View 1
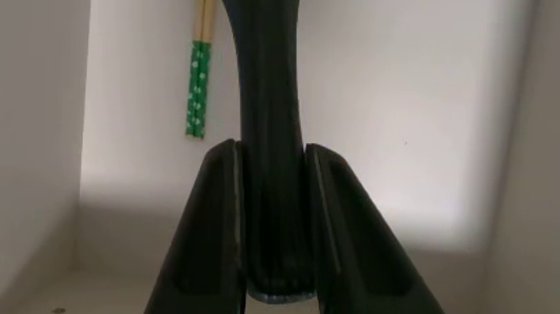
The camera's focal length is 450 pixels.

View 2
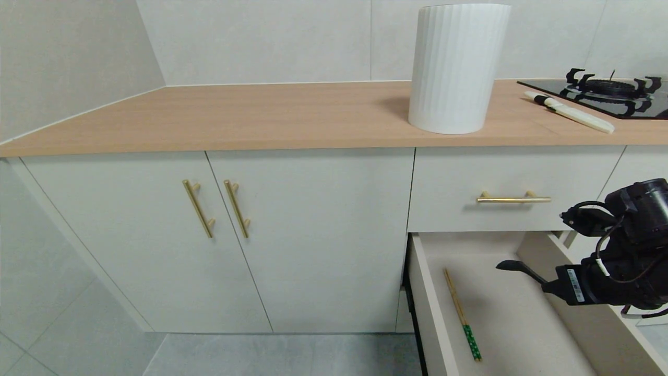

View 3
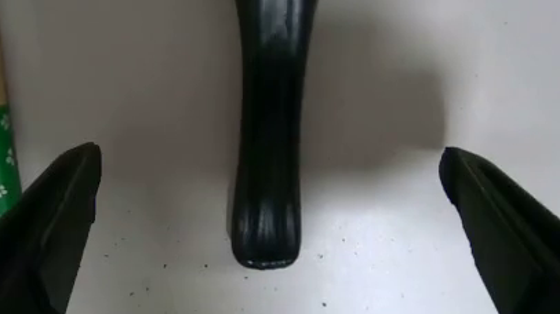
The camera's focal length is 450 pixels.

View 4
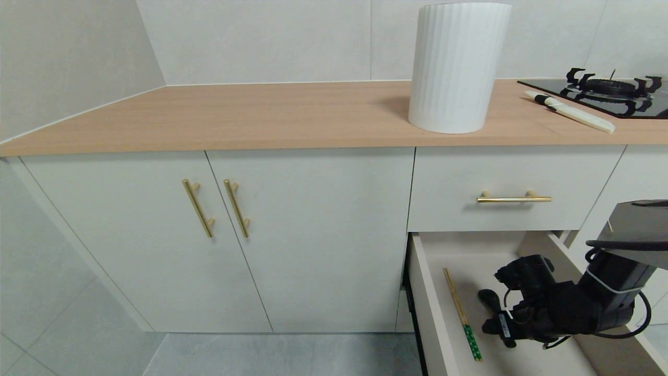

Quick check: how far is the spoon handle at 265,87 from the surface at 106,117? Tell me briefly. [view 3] It's about 5.1 centimetres.
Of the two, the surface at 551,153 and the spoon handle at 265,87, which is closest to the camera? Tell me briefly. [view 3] Going with the spoon handle at 265,87.
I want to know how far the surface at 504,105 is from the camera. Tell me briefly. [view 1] 35.1 centimetres.
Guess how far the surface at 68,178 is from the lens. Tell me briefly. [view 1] 34.5 centimetres, roughly.
